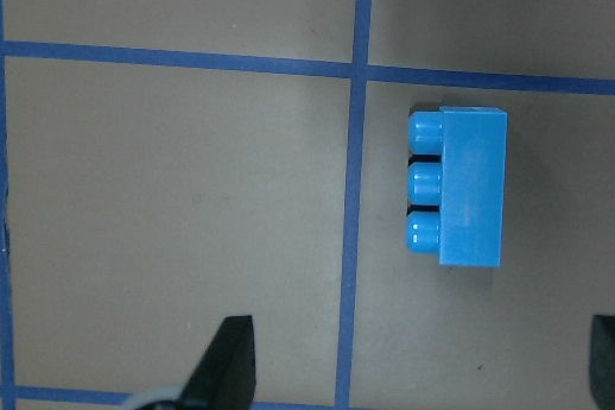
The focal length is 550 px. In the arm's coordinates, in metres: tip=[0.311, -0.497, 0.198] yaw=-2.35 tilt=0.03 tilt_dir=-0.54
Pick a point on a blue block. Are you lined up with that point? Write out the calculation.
Blue block: pixel (457, 201)
Where the gripper would land: (407, 195)
Offset right in the image ≈ 0.030 m
Offset up in the image ≈ -0.002 m
Image right, in the arm's axes = (cos(yaw), sin(yaw)) = (cos(-2.35), sin(-2.35)) = (-0.703, -0.711)
Image up, in the arm's axes = (-sin(yaw), cos(yaw)) = (0.711, -0.703)
Move = offset right × image right + offset up × image up = 0.030 × (-0.703, -0.711) + (-0.002) × (0.711, -0.703) = (-0.023, -0.020) m
New position = tip + move = (0.311, -0.497) + (-0.023, -0.020) = (0.288, -0.517) m
Distance to move = √((-0.023)² + (-0.020)²) = 0.030 m
Lined up (within 0.02 m)? 0.030 ≥ 0.02, so no
